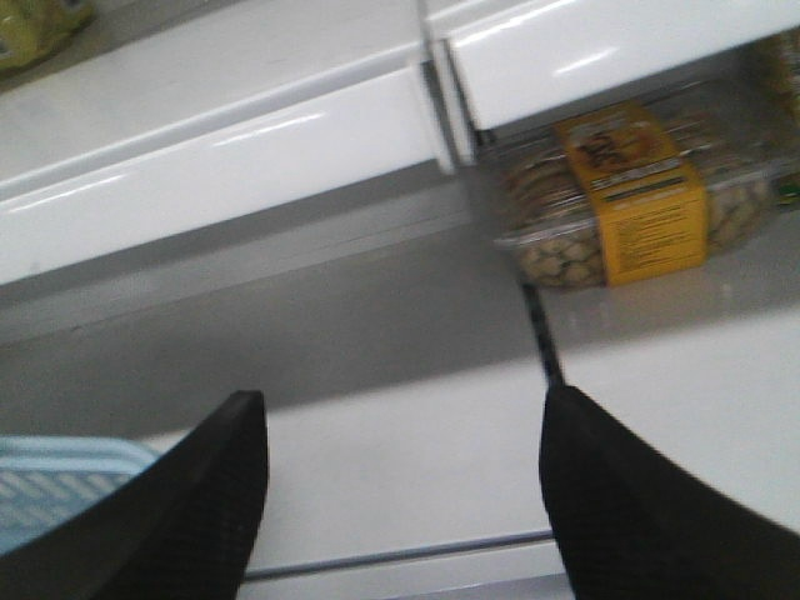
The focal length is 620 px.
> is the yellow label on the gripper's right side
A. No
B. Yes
B
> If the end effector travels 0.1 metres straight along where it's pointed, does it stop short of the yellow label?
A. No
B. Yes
B
